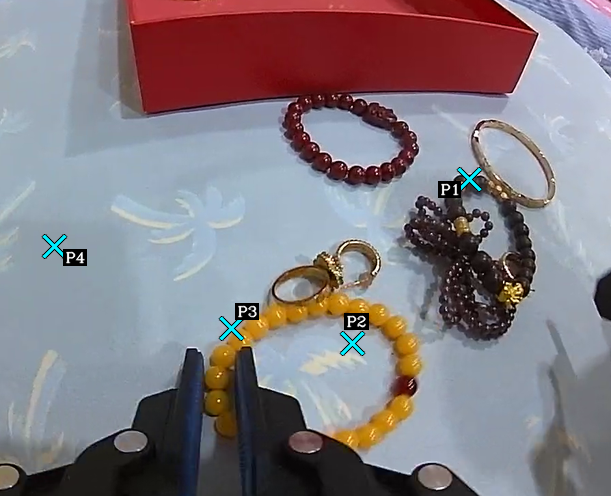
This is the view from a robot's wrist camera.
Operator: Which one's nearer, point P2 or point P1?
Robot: point P2
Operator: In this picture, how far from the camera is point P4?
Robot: approx. 5.4 inches
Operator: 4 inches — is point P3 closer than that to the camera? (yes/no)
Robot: no
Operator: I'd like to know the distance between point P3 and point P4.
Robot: approx. 2.9 inches
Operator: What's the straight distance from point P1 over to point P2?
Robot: approx. 3.9 inches
